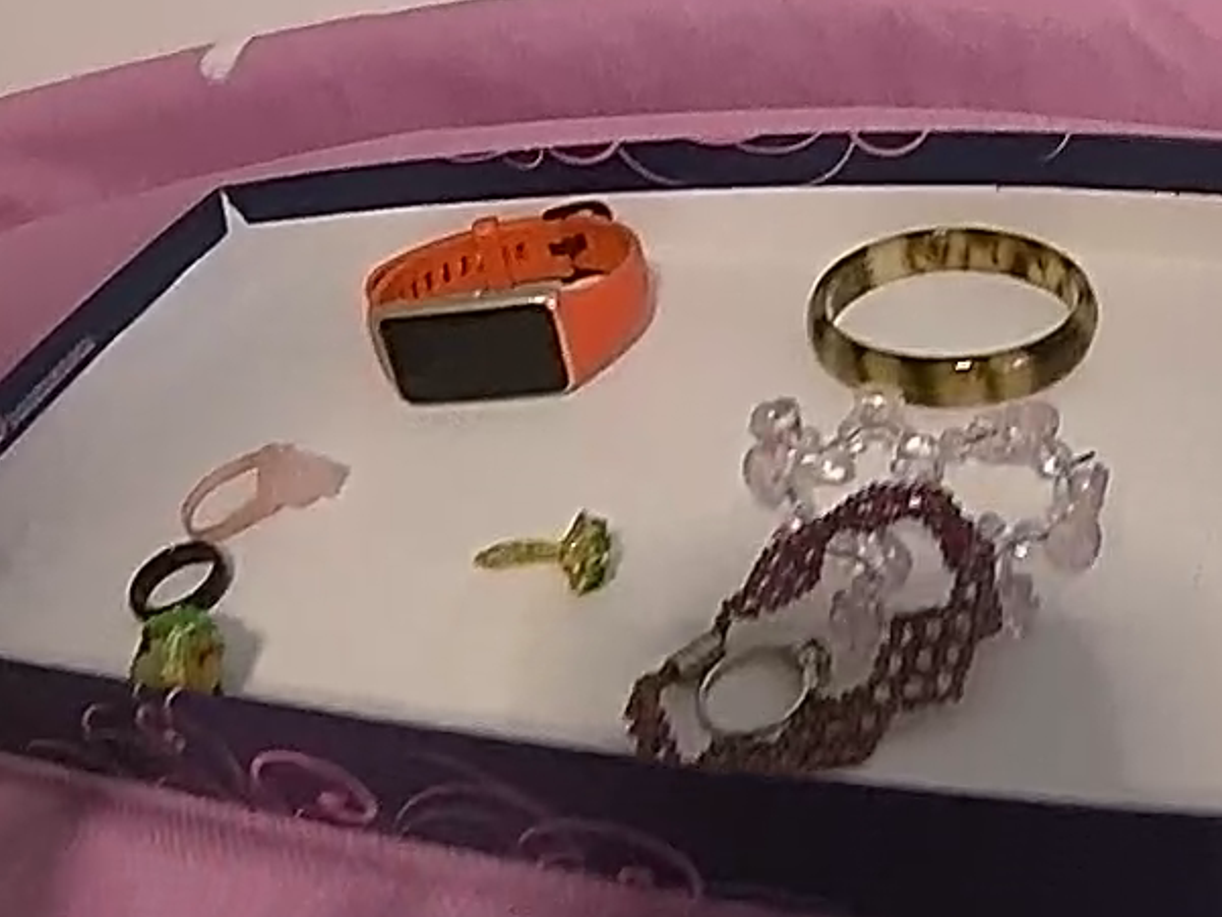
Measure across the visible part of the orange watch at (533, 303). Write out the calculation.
Real size ≈ 6.3 cm
Opposite edges: (370, 330), (651, 285)
Size in the image = √((651 − 370)² + (330 − 285)²) = 285 px
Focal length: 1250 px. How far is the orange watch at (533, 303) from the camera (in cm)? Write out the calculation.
Distance = focal length × real size ÷ size in the image = 1250 × 6.3 ÷ 285 = 27.6 cm
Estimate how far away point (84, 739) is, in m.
0.201
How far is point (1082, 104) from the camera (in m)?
0.311
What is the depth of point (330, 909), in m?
0.181
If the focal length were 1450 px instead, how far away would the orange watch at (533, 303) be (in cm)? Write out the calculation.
Distance = focal length × real size ÷ size in the image = 1450 × 6.3 ÷ 285 = 32.1 cm
